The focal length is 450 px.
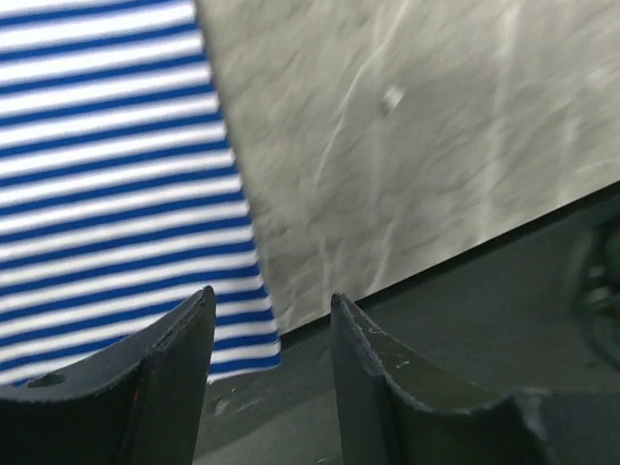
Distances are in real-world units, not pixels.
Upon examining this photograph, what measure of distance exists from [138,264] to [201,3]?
0.096 meters

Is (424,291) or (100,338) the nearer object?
(100,338)

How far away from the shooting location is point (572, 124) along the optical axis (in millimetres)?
194

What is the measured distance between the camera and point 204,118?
159 millimetres

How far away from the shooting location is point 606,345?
225 mm

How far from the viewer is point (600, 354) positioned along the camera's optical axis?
22.7 centimetres

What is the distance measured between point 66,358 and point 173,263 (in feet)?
0.191

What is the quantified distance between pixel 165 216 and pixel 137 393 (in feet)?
0.330

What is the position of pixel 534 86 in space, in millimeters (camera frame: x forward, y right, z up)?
(185, 91, 59)

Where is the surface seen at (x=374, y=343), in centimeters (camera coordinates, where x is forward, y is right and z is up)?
(9.9, 1.4, -2.5)

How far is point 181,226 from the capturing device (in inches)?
6.60

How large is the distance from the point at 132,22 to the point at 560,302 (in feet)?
0.710

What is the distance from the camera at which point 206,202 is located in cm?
16.7

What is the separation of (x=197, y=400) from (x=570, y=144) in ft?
0.598

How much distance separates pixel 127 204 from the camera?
0.161 m

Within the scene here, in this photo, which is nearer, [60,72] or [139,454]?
[139,454]

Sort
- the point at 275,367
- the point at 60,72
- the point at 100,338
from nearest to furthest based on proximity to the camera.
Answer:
the point at 60,72 → the point at 100,338 → the point at 275,367

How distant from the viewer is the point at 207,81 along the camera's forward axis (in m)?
0.156

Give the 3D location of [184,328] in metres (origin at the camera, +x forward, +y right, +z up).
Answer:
(0.106, -0.030, -0.023)

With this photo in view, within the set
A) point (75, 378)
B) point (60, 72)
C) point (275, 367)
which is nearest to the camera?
point (75, 378)

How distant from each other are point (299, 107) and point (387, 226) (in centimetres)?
6.0

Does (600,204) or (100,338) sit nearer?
(100,338)

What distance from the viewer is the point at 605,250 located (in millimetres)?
209
